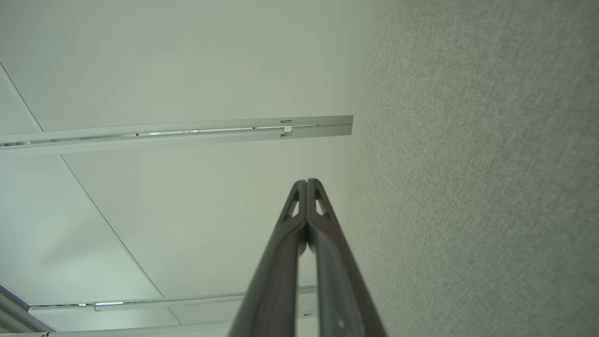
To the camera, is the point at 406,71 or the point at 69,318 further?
the point at 69,318

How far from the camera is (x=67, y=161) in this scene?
0.709m

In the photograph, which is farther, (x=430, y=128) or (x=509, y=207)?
(x=430, y=128)

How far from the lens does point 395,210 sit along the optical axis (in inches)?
9.95

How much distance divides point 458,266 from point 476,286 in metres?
0.017

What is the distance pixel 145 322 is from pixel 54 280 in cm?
55.5

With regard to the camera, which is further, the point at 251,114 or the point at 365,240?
the point at 251,114

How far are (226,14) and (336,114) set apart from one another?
1.328 ft

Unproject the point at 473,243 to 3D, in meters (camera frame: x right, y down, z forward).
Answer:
(0.117, 0.052, 0.152)

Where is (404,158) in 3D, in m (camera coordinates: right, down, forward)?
(0.105, -0.008, 0.229)

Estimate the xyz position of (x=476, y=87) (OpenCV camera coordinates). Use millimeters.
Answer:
(111, -49, 141)

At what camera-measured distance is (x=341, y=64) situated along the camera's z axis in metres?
0.653

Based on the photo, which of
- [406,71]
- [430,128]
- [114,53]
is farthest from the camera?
[114,53]

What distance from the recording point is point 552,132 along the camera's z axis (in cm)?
10.2

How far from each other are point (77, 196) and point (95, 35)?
0.567 m

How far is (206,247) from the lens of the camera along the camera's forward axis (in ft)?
3.308

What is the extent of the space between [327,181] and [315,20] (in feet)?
1.727

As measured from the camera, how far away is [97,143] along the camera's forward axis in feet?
2.240

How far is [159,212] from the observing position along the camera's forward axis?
33.99 inches

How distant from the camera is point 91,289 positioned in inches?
43.63

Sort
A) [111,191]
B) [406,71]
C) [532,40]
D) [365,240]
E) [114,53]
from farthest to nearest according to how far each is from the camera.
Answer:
1. [111,191]
2. [114,53]
3. [365,240]
4. [406,71]
5. [532,40]

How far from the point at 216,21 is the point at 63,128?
56.8 cm

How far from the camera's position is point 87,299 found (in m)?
1.161
